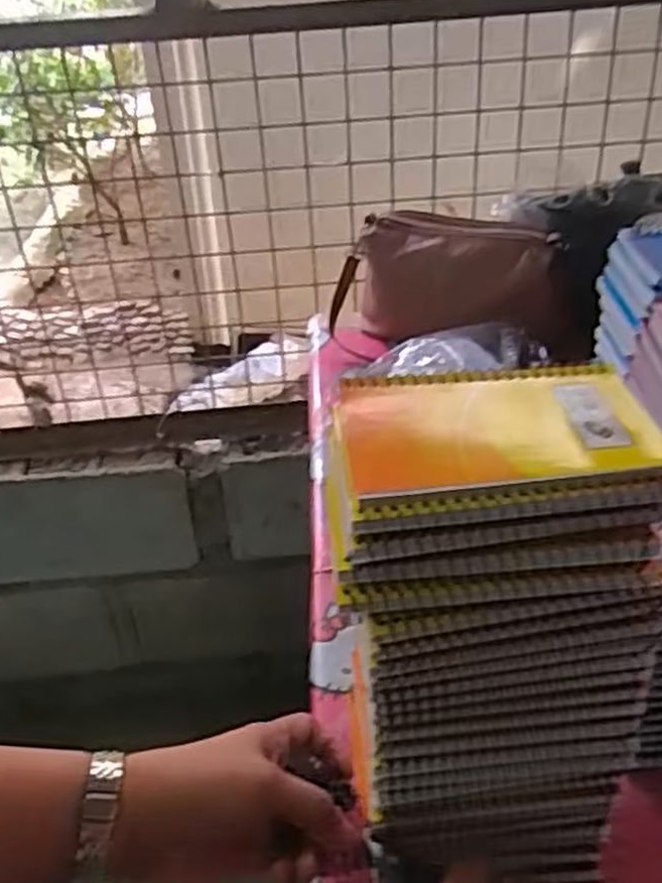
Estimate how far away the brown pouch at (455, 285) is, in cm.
96.9
